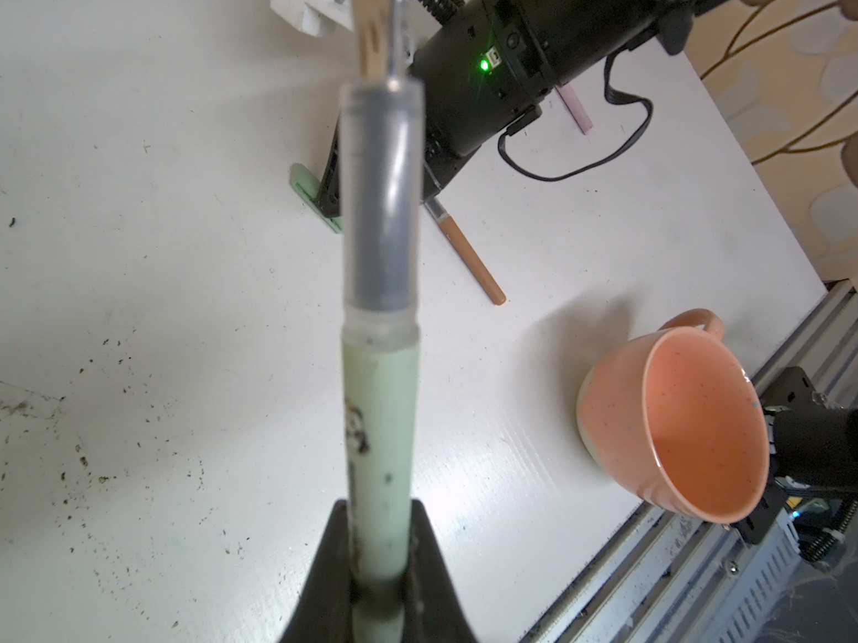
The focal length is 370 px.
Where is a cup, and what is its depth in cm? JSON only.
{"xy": [672, 425], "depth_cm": 30.5}
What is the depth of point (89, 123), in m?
0.24
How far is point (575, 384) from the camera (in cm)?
31.2
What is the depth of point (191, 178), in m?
0.25
